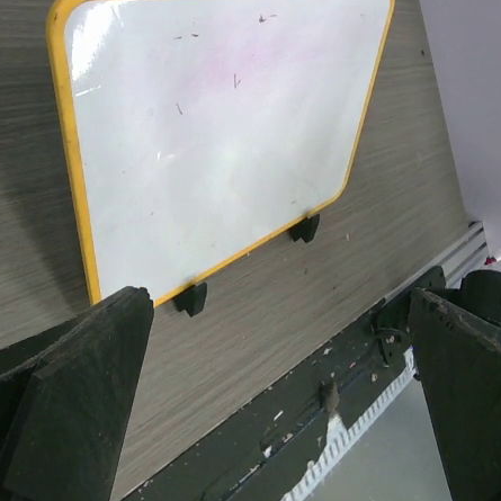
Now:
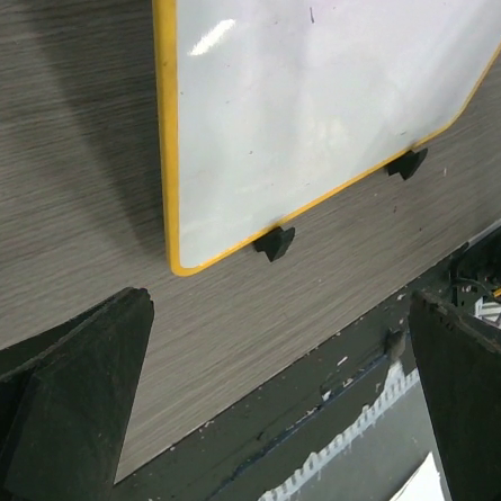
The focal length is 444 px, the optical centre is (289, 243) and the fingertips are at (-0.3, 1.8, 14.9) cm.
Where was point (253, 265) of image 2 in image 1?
[177, 324]
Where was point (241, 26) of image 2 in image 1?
[124, 116]
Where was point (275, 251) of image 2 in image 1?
[193, 306]
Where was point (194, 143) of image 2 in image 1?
[101, 205]
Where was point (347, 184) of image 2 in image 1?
[253, 246]
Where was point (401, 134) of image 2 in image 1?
[293, 202]
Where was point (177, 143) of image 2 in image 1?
[87, 204]
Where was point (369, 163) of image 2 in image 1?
[270, 228]
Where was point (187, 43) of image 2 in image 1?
[85, 128]
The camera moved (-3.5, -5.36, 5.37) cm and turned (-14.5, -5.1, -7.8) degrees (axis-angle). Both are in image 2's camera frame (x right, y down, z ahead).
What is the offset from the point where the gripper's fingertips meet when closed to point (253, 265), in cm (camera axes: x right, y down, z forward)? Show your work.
Same point in image 1: (177, 324)
Lens distortion: small
Without the rotation = (177, 324) rotated by (14.5, 5.1, 7.8) degrees = (217, 198)
Parallax in y = 198 - 265 = -67 px
Pixels from centre = 198 - 243 = -45 px
Depth = (focal length × move down - pixels from centre × move ahead) / parallax = (444 × (-5.36) - (-45) × 5.37) / (-67) = (-2379.84 - (-241.65)) / (-67) = -2138.19 / (-67) = 31.9 cm
Right of the camera = (x - centre x) × depth / focal length = (253 - 289) × 31.9 / 444 = -2.6 cm
Down from the camera = (y - centre y) × depth / focal length = (265 - 243) × 31.9 / 444 = 1.6 cm
Offset = (right, down, depth) - fingertips = (-2.6, 1.6, 31.9) - (-0.3, 1.8, 14.9) = (-2.3, -0.2, 17.0) cm
If I closed now, would that point be between the fingertips? no
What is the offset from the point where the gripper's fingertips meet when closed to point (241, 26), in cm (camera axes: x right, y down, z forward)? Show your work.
Same point in image 1: (124, 116)
Lens distortion: small
Without the rotation = (124, 116) rotated by (14.5, 5.1, 7.8) degrees = (179, -34)
Parallax in x = 179 - 241 = -62 px
Pixels from centre = 179 - 289 = -110 px
Depth = (focal length × move right - pixels from centre × move ahead) / parallax = (444 × (-3.5) - (-110) × 5.37) / (-62) = (-1554 - (-590.7)) / (-62) = -963.3 / (-62) = 15.5 cm
Right of the camera = (x - centre x) × depth / focal length = (241 - 289) × 15.5 / 444 = -1.7 cm
Down from the camera = (y - centre y) × depth / focal length = (26 - 243) × 15.5 / 444 = -7.6 cm
Offset = (right, down, depth) - fingertips = (-1.7, -7.6, 15.5) - (-0.3, 1.8, 14.9) = (-1.4, -9.4, 0.6) cm
If I closed now, would that point be between the fingertips? no
